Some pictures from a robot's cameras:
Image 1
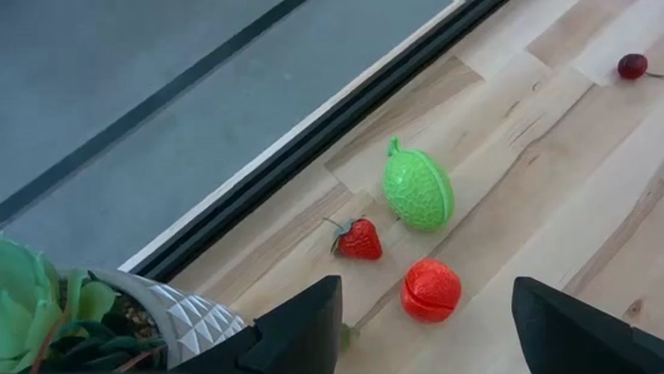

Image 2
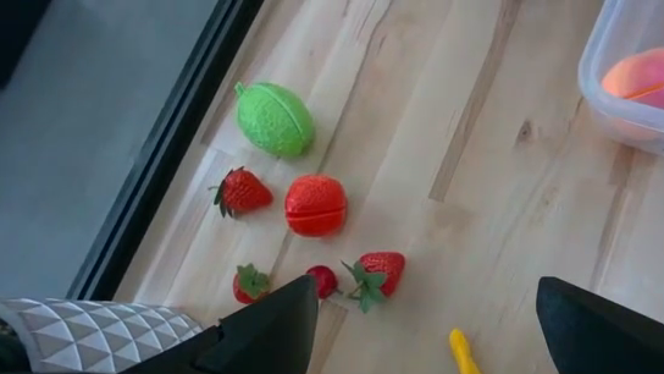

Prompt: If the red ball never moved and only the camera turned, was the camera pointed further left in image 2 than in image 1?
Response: No.

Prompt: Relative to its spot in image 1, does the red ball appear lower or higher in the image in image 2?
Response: Higher.

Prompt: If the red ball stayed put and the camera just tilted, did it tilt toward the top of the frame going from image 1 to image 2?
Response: No.

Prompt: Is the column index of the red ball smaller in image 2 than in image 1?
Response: Yes.

